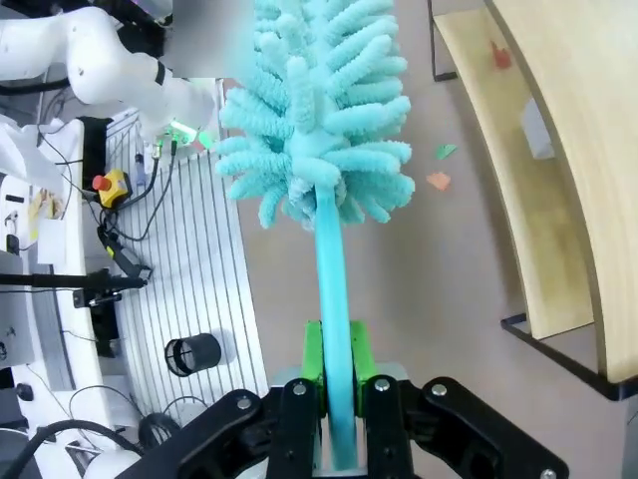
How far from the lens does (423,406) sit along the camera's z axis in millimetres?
108

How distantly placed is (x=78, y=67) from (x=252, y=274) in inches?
18.41

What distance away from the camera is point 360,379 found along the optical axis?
0.401ft

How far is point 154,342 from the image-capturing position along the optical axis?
0.814 metres

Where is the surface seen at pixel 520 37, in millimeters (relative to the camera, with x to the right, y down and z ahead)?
(129, -134, 176)

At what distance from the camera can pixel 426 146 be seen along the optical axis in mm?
524

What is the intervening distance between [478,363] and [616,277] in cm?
36.3

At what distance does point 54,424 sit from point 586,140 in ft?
2.268

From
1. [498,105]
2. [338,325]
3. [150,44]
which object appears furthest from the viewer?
[150,44]

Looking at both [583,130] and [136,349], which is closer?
[583,130]

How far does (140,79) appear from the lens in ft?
1.896

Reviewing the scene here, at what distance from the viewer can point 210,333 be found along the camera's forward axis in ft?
2.510

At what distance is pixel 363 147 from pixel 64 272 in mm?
956

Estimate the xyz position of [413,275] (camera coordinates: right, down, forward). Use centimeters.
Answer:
(13.8, 4.3, 51.5)

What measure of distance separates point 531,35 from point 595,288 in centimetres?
16.2

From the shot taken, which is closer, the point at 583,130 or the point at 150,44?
the point at 583,130

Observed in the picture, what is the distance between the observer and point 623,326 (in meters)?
0.148

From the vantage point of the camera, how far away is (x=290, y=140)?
0.490 ft

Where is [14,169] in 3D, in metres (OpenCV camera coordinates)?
(-0.657, -0.167, 0.558)

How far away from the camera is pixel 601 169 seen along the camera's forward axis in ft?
0.517

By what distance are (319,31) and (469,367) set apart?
48.6cm

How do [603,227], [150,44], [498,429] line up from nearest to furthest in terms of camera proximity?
[498,429], [603,227], [150,44]

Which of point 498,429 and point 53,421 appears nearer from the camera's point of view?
point 498,429
